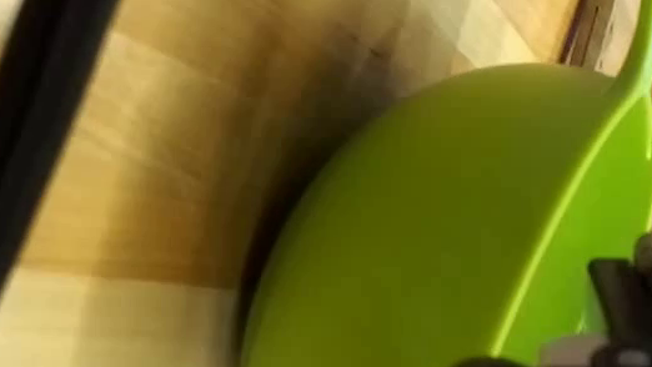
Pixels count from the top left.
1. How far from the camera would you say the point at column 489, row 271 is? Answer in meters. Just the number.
0.200
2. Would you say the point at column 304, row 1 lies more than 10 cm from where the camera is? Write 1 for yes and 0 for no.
1
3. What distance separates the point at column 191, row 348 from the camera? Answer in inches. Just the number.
10.2
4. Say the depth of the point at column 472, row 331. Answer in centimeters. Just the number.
19.6
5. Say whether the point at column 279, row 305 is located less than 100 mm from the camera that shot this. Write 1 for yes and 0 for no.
0
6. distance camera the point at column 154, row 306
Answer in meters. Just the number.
0.239
